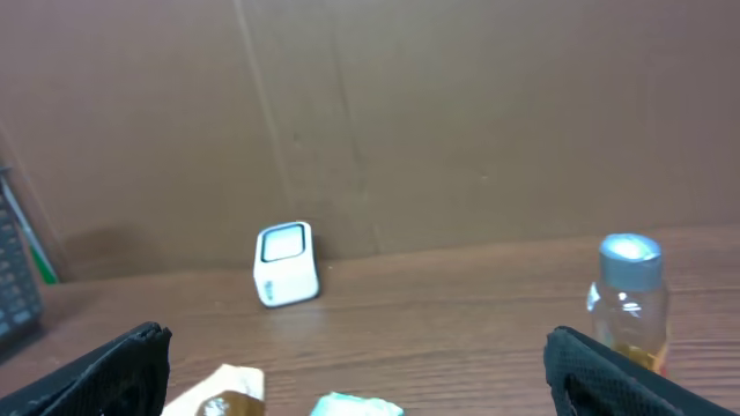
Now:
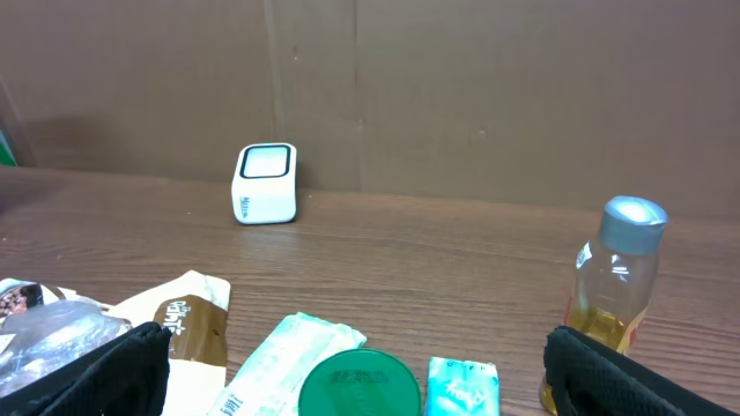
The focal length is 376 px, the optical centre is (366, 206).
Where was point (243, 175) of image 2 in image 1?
[263, 259]
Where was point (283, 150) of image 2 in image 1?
[298, 229]
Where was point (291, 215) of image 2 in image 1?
[314, 291]
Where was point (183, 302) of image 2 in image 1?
[220, 399]
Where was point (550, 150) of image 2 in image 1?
[552, 184]
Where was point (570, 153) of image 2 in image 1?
[572, 183]
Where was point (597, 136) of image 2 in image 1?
[594, 164]
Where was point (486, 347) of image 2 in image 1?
[524, 400]
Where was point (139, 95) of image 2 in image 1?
[160, 200]
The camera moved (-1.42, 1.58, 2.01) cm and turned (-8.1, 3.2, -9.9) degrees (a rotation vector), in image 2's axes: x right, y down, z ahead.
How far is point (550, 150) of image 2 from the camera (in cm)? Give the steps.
Match in image 1: (552, 184)
Lens distortion: small
With the camera's turn undone = (552, 184) rotated by (8.1, -3.2, 9.9) degrees = (534, 162)
Disparity in x = 534 - 550 = -16 px
Pixels from centre = 534 - 366 = 168 px
Depth = (focal length * move right - pixels from centre * move ahead) / disparity = (376 * (-1.42) - 168 * 2.01) / (-16) = (-533.92 - 337.68) / (-16) = -871.6 / (-16) = 54.5 cm
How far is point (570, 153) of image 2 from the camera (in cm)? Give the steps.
Match in image 1: (572, 183)
Lens distortion: small
With the camera's turn undone = (572, 183) rotated by (8.1, -3.2, 9.9) degrees = (553, 164)
Disparity in x = 553 - 570 = -17 px
Pixels from centre = 553 - 366 = 187 px
Depth = (focal length * move right - pixels from centre * move ahead) / disparity = (376 * (-1.42) - 187 * 2.01) / (-17) = (-533.92 - 375.87) / (-17) = -909.79 / (-17) = 53.5 cm
